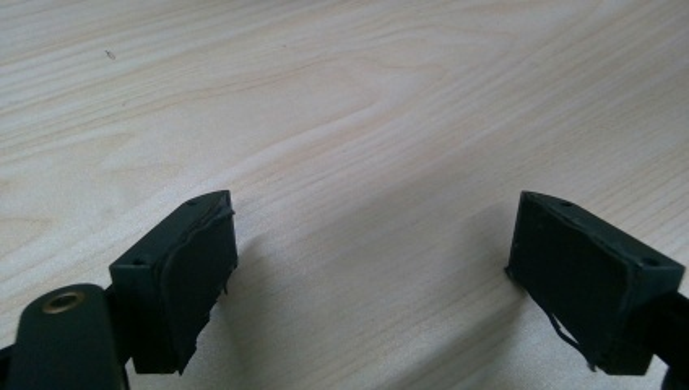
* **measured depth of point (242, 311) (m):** 0.10
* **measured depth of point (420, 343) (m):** 0.10
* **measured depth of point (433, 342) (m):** 0.10
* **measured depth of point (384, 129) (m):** 0.13
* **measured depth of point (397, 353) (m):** 0.10
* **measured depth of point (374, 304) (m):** 0.10
